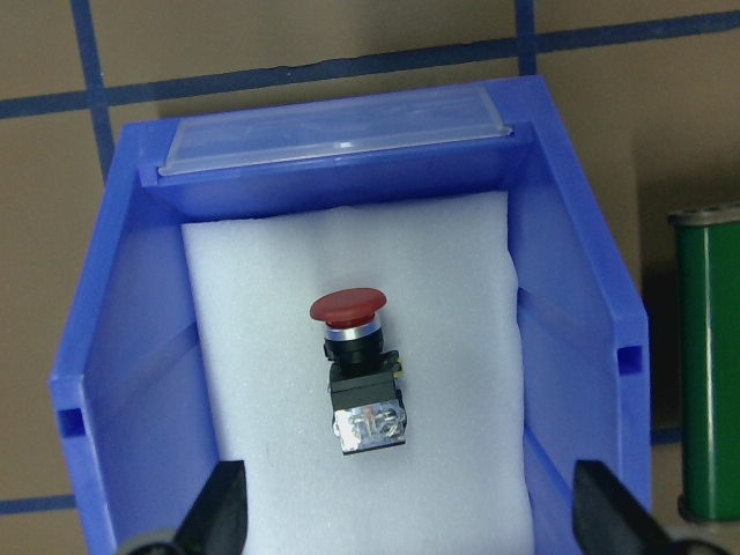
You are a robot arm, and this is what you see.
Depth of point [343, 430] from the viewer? Seen from the camera, point [343, 430] lies at a depth of 0.266m.
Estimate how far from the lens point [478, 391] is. The distance from the camera to point [478, 391] is 0.292m.
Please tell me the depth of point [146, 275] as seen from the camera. Point [146, 275] is at a depth of 0.234m.
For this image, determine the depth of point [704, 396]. The distance between the lens and point [704, 396] is 0.258m.
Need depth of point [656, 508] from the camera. The z-distance from the camera to point [656, 508] is 0.338m.
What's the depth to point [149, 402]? The z-distance from the camera to point [149, 402] is 0.226m.
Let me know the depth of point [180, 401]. In camera coordinates, point [180, 401] has a depth of 0.257m.
